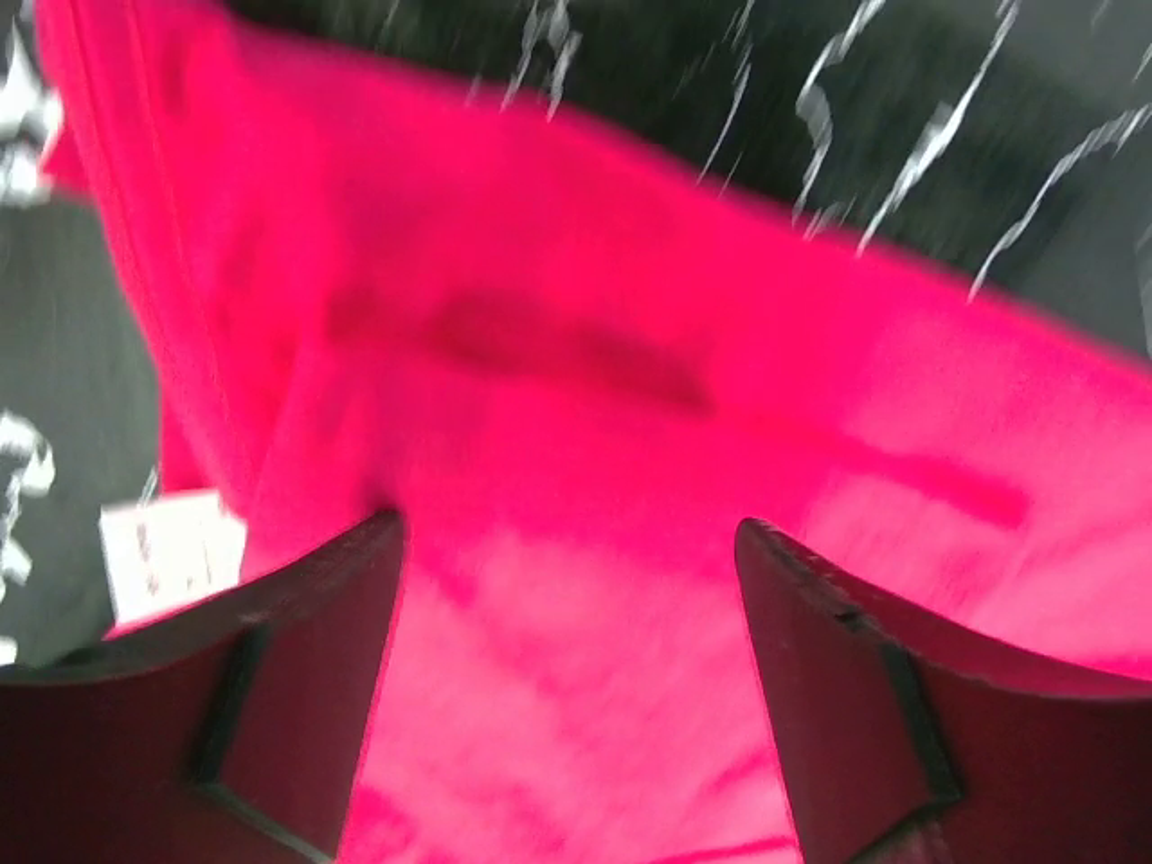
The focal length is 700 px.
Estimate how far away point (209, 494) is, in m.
0.153
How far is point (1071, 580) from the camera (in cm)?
17.0
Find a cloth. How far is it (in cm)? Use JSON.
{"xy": [418, 296], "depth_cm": 13.2}
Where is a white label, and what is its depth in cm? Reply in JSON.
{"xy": [173, 549], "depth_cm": 15.2}
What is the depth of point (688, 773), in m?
0.198
